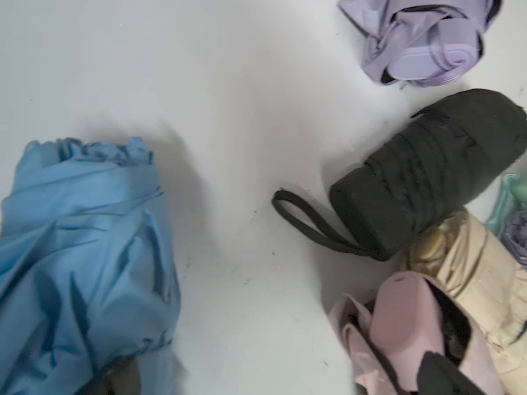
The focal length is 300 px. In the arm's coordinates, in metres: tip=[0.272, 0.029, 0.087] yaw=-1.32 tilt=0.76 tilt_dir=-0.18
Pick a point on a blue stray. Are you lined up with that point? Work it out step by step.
Blue stray: at (51, 282)
Spot straight below the gripper: (227, 322)
Offset right in the picture ~ -0.069 m
Offset up in the picture ~ 0.025 m
Picture right, in the arm's axes = (cos(yaw), sin(yaw)) = (cos(-1.32), sin(-1.32)) = (0.248, -0.969)
Picture up, in the arm's axes = (-sin(yaw), cos(yaw)) = (0.969, 0.248)
Move = offset right * picture right + offset up * picture up = -0.069 * (0.248, -0.969) + 0.025 * (0.969, 0.248) = (0.007, 0.073) m
New position = tip + move = (0.272, 0.029) + (0.007, 0.073) = (0.279, 0.102) m
Length of the move = sqrt(0.007**2 + 0.073**2) = 0.073 m
Lined up (within 0.02 m)? 0.073 >= 0.02, so no
